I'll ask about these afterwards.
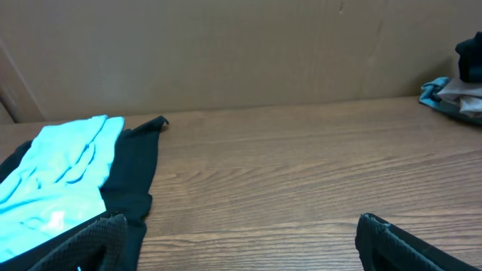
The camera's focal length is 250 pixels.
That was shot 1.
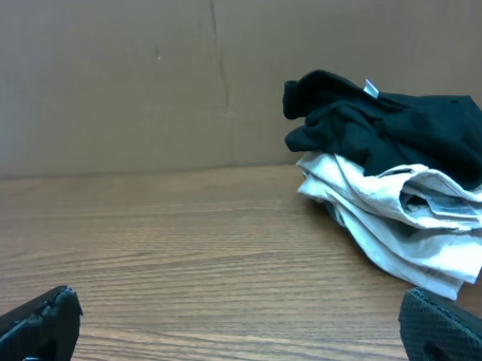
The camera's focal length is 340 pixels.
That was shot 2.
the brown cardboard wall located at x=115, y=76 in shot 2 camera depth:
22.9 in
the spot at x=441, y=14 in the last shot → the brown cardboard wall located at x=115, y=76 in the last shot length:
20.1 in
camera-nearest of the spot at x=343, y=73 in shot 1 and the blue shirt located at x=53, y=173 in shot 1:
the blue shirt located at x=53, y=173 in shot 1
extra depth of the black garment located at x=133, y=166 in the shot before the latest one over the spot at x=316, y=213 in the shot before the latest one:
3.4 in
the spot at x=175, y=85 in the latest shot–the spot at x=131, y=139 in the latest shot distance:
5.7 in
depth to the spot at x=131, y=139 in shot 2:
25.4 in
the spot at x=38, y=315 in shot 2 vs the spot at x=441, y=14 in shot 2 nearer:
the spot at x=38, y=315 in shot 2
